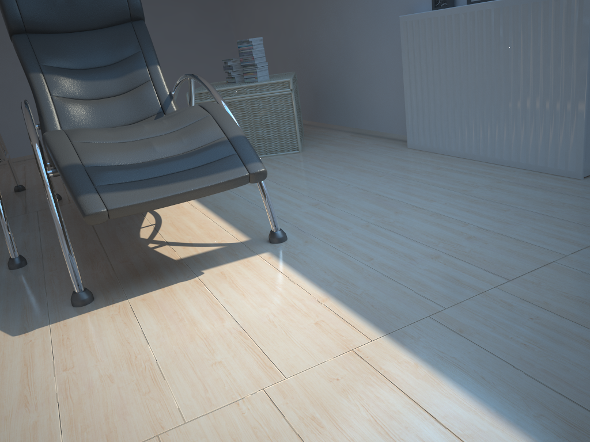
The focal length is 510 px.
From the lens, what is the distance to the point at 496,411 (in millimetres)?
1031

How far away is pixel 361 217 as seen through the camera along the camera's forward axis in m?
2.20

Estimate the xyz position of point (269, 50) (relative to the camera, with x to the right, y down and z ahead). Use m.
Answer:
(-0.24, -1.66, 4.97)

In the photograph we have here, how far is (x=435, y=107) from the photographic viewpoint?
9.70ft

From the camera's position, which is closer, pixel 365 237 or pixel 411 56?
pixel 365 237

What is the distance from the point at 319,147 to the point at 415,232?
73.2 inches

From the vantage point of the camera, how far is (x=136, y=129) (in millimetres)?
2004

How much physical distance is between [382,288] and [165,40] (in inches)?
181

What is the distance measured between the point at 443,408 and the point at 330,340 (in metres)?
0.37

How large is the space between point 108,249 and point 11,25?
1.40m

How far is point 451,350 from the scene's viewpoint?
1237 millimetres

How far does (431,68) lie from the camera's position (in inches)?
114

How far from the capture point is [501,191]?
227cm

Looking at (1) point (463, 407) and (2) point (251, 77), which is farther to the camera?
(2) point (251, 77)

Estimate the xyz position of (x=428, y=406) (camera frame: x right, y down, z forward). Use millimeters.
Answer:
(280, 389, 1069)

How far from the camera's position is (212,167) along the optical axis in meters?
1.79

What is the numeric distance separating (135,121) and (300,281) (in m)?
1.54

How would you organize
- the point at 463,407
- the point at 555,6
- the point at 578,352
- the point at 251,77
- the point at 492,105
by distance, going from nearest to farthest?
the point at 463,407 < the point at 578,352 < the point at 555,6 < the point at 492,105 < the point at 251,77

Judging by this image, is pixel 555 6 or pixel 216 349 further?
pixel 555 6

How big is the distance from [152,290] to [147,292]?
0.8 inches

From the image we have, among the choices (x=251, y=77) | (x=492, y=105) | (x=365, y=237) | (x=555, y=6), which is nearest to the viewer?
(x=365, y=237)

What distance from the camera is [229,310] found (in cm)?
158

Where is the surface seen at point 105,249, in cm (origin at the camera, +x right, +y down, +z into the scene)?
(-84, 13, 226)
